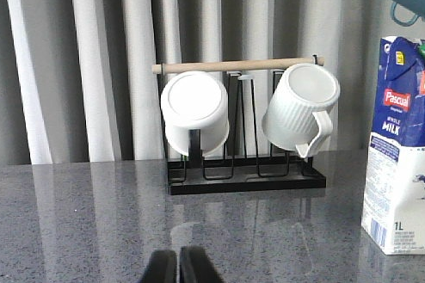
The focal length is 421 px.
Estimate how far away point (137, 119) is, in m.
0.757
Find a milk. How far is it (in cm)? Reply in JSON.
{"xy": [419, 147], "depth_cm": 37.3}
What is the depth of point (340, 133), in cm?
79.3
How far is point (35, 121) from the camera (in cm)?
74.8
